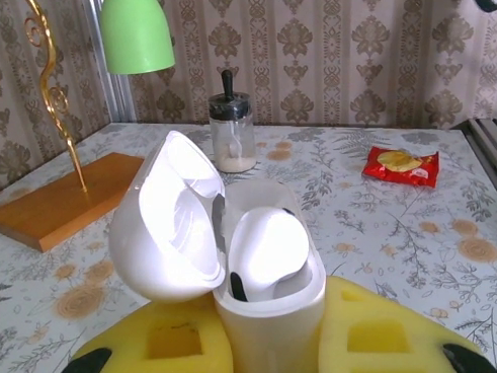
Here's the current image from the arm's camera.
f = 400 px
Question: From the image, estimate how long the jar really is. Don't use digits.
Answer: Six inches

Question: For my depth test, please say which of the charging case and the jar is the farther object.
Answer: The jar

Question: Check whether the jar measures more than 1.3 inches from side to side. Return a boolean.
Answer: True

